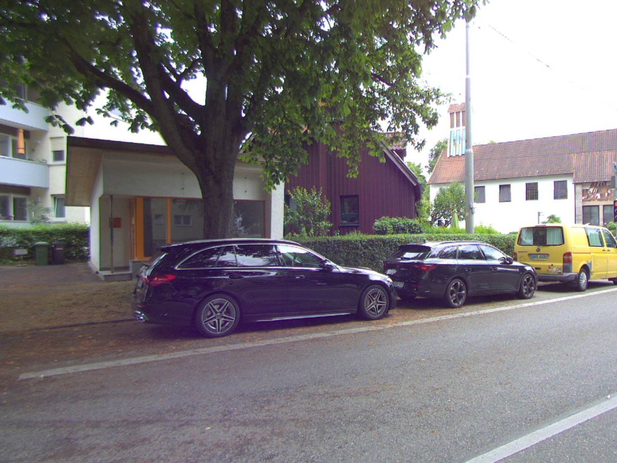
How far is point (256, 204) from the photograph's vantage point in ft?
53.9

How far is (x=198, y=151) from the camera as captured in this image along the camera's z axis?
9365mm

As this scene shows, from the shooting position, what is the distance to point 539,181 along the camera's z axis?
4988 centimetres

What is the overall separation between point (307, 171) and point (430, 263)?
10.6 m

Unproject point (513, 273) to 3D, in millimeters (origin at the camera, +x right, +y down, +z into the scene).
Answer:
(5127, 998, 9944)

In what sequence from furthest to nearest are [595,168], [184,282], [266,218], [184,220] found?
[595,168]
[184,220]
[266,218]
[184,282]

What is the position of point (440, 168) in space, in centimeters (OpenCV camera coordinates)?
(1915, -871, 5868)

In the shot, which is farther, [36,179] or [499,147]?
[499,147]

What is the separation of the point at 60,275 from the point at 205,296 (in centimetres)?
947

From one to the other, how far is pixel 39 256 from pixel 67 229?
65.1 inches

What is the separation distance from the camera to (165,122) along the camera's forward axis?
884cm

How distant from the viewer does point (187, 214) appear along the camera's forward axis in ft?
62.6

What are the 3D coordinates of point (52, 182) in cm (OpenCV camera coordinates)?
(-1262, -235, 2209)

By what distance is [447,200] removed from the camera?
23.4 m

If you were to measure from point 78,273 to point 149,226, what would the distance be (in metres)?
5.43

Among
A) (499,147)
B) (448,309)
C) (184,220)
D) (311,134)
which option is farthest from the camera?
(499,147)

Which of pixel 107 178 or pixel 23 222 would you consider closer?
pixel 107 178

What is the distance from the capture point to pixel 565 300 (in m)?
9.27

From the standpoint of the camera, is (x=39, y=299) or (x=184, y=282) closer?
(x=184, y=282)

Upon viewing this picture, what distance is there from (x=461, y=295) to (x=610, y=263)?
7.63 m

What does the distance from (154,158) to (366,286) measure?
877 centimetres

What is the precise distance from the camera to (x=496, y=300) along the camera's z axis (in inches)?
369

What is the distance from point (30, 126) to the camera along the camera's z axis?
22222 millimetres
